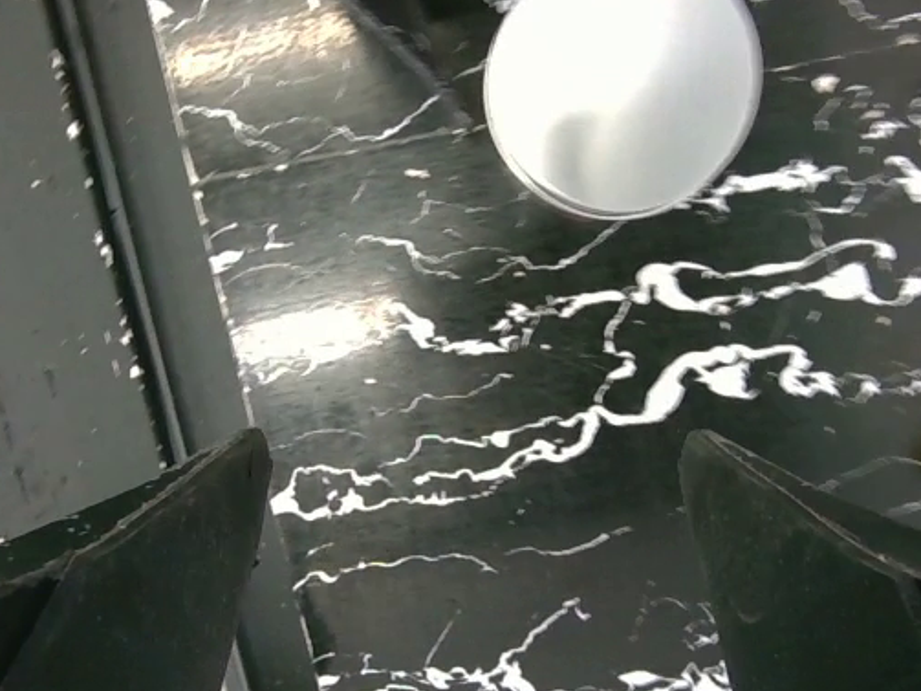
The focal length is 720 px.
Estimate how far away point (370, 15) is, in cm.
28.1
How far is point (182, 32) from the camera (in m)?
0.28
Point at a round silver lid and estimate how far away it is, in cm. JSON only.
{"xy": [623, 79], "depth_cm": 21.7}
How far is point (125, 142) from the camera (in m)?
0.29
